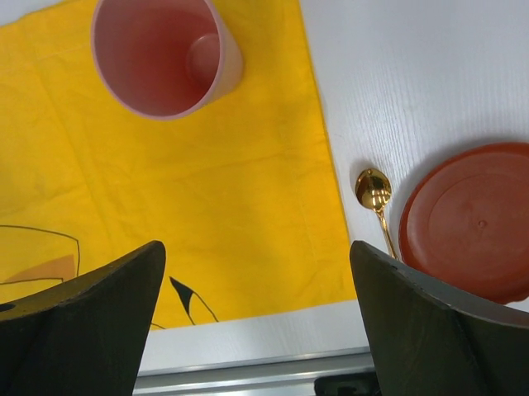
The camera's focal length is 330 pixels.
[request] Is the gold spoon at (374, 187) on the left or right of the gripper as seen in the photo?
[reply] right
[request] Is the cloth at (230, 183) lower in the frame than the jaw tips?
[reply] no
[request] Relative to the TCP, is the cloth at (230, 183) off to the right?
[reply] no
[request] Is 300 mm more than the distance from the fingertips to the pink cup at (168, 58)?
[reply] yes
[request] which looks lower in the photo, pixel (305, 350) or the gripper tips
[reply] pixel (305, 350)
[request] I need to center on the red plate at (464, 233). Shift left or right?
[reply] right
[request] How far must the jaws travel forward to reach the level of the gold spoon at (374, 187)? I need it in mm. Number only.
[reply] 130
